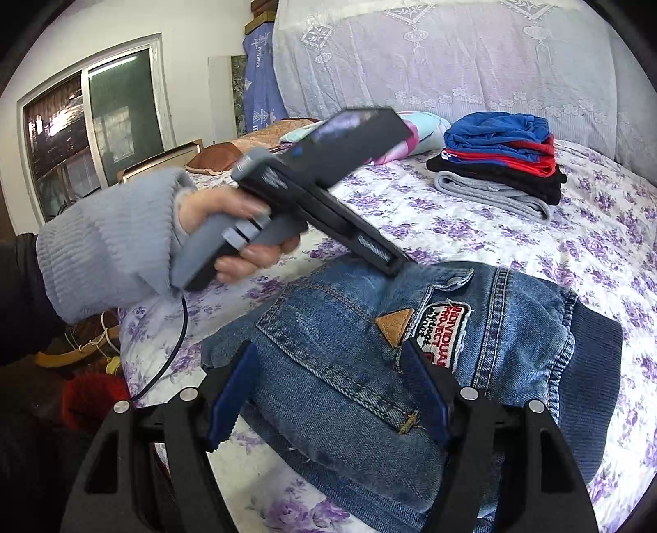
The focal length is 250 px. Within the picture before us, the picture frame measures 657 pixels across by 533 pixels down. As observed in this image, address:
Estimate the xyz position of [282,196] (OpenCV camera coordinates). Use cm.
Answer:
(-2.8, -4.9, 14.3)

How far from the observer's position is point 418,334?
0.12 metres

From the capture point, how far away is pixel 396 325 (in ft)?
0.41

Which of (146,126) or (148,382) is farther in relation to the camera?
(146,126)

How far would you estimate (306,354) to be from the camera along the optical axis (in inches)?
4.89

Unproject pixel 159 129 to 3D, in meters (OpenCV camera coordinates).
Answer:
(-1.223, -1.074, 1.257)

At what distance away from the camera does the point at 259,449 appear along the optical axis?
118mm

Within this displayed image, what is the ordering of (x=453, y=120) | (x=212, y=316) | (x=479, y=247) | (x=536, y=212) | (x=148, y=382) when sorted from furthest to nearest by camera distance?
(x=453, y=120) → (x=536, y=212) → (x=479, y=247) → (x=212, y=316) → (x=148, y=382)

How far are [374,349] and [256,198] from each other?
110 millimetres

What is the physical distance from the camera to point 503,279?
0.12 meters

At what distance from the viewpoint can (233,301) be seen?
0.773 feet

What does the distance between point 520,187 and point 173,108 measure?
6.338ft

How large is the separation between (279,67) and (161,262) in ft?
4.43

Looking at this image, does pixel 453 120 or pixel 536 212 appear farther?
pixel 453 120

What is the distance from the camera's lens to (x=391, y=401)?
3.76 inches

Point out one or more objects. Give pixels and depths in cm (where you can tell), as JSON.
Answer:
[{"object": "pants", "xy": [369, 355], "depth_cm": 12.0}, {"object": "window", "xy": [90, 123]}, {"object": "pale lace cover", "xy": [444, 62]}, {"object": "grey ribbed sleeve", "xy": [116, 235]}]

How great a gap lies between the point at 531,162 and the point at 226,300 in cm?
51.1

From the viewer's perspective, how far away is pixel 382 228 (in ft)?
1.08
